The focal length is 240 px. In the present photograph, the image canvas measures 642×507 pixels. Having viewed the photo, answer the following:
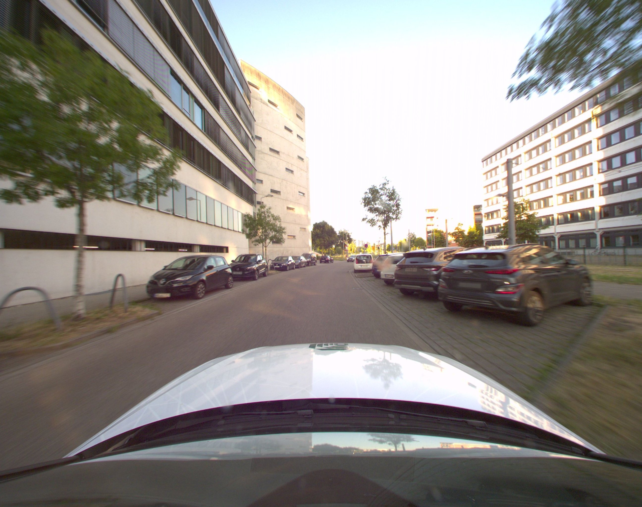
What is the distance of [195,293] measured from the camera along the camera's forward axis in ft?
27.4

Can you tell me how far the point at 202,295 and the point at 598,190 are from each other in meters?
50.7

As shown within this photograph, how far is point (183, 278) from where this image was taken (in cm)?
801

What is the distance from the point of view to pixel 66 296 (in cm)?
870

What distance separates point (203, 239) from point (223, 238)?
3.57m

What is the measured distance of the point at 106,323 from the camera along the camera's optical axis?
511 cm

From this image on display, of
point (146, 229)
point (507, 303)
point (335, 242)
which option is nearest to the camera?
point (507, 303)

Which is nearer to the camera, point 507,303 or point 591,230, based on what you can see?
point 507,303

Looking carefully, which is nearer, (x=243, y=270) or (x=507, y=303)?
(x=507, y=303)

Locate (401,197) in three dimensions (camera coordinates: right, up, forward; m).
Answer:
(5.26, 3.72, 16.65)

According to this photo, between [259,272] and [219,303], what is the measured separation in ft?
24.6

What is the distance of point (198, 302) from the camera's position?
7928 millimetres

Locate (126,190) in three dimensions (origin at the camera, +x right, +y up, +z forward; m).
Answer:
(-5.33, 1.62, 6.44)

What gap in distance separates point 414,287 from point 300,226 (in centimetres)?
3568

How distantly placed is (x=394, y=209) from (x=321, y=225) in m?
50.4

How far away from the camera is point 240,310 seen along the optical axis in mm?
6728

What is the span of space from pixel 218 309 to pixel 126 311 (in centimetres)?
214

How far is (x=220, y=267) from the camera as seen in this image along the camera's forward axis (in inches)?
400

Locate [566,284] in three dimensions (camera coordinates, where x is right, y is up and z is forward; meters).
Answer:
(5.42, -0.72, 5.40)

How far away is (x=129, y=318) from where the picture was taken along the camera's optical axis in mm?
5563

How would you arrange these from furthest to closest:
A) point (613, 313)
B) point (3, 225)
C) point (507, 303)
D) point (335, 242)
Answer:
point (335, 242) → point (3, 225) → point (613, 313) → point (507, 303)

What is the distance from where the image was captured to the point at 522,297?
449 cm

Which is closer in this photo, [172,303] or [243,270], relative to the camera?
[172,303]
